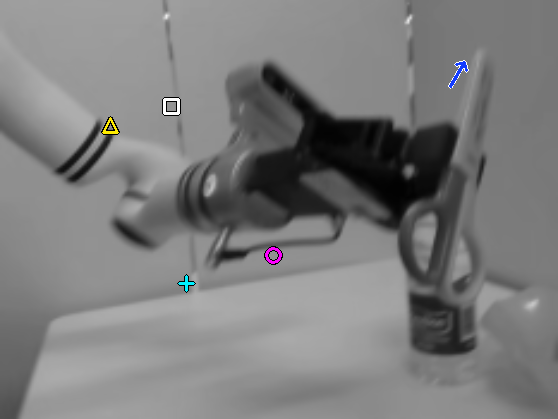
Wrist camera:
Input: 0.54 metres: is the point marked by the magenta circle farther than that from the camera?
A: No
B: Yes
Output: B
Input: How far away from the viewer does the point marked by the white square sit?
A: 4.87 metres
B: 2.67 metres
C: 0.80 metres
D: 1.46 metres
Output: C
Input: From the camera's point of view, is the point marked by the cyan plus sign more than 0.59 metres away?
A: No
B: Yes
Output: B
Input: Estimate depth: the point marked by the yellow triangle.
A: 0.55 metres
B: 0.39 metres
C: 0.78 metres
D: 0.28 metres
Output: C
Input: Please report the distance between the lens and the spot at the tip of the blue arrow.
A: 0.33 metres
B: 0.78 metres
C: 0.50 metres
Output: B
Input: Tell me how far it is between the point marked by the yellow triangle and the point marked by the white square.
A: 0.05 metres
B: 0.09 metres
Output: B
